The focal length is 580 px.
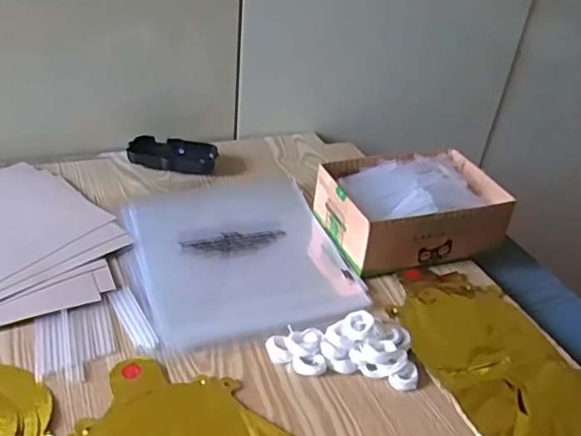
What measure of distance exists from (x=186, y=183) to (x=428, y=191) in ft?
0.983

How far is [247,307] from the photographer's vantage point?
560mm

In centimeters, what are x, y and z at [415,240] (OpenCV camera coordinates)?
(13.0, 2.3, 60.6)

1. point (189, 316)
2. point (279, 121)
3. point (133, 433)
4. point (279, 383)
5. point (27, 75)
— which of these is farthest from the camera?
point (279, 121)

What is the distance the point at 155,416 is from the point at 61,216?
0.285 m

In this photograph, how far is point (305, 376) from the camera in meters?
0.498

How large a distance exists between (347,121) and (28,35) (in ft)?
1.547

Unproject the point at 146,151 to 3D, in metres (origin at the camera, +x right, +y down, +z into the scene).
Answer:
(-0.185, -0.085, 0.751)

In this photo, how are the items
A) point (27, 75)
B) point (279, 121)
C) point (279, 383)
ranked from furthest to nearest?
1. point (279, 121)
2. point (27, 75)
3. point (279, 383)

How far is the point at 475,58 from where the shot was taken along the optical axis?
0.935 metres

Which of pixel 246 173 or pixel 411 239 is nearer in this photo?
pixel 411 239

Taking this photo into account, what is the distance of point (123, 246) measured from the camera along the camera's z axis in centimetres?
61.1

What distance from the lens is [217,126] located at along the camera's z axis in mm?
865

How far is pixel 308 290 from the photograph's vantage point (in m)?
0.588

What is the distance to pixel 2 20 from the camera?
697 mm

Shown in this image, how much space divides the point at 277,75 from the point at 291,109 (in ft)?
0.198

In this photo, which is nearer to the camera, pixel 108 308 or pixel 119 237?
pixel 108 308

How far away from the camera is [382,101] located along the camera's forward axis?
942mm

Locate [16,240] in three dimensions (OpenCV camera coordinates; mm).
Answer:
(-285, 23, 605)

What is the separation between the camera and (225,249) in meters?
0.623

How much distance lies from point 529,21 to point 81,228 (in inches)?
29.66

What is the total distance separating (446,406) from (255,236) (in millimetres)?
268

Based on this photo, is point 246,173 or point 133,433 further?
point 246,173
